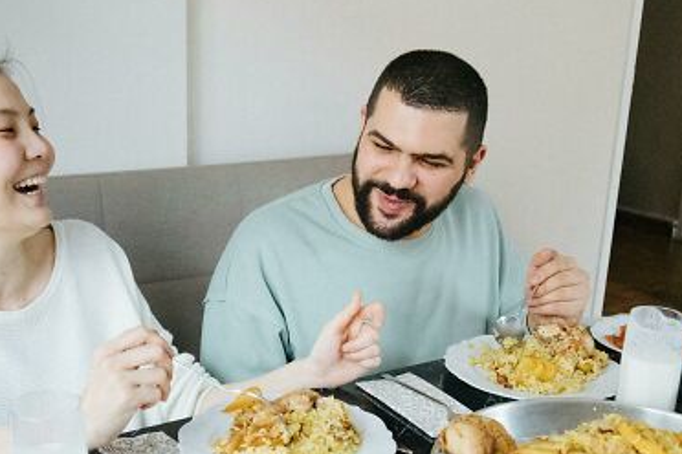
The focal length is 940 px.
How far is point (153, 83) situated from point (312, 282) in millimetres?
883

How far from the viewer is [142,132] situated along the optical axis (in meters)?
2.58

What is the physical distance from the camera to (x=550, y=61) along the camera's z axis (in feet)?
11.8

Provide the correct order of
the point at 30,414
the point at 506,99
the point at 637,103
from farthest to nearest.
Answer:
the point at 637,103
the point at 506,99
the point at 30,414

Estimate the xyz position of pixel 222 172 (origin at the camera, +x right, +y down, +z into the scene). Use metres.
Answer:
(-0.32, -0.15, 2.56)

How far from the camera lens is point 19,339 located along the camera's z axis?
1561 millimetres

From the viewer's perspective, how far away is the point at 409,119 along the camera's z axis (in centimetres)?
188

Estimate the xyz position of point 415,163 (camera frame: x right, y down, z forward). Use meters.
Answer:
(0.15, -0.12, 1.89)

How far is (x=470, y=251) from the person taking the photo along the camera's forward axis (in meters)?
2.13

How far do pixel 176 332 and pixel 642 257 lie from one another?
4074 millimetres

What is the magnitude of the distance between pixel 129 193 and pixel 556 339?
1.17 meters

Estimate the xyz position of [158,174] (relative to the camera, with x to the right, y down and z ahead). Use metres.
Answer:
(-0.47, -0.14, 2.43)

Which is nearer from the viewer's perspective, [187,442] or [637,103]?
[187,442]

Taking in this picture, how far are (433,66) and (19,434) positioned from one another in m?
1.17

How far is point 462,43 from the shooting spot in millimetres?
3339

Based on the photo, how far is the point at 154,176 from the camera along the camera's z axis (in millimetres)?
2419

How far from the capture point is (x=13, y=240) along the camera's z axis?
5.06 feet

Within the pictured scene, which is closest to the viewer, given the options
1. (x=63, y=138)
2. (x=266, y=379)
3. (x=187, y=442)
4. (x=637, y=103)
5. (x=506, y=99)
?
(x=187, y=442)

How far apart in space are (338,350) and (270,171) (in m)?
1.23

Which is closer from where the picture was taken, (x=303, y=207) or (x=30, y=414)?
(x=30, y=414)

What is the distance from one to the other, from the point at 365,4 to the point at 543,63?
852 millimetres

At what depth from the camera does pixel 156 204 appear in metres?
2.41

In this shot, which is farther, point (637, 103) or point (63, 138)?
point (637, 103)
